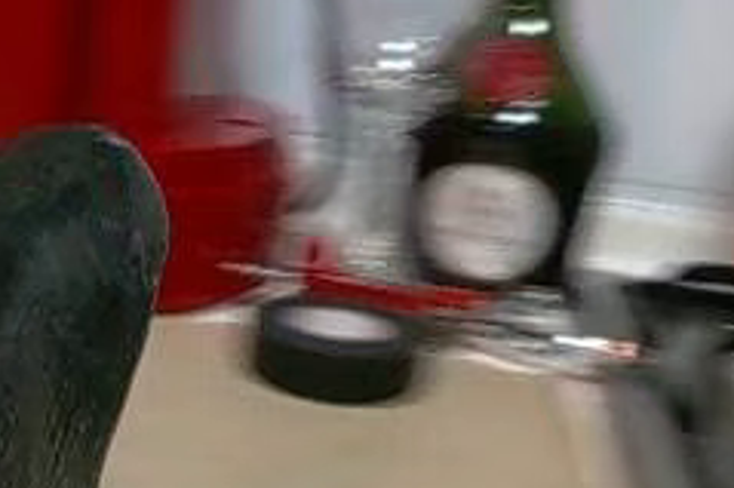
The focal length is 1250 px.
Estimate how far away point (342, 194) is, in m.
0.65
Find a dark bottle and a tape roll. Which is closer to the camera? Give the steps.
Dark bottle: at (508, 124), depth ≈ 57.7 cm
Tape roll: at (336, 348), depth ≈ 44.3 cm
Comparison: 44.3 < 57.7
Answer: tape roll
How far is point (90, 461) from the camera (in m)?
0.09
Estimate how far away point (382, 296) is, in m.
0.52
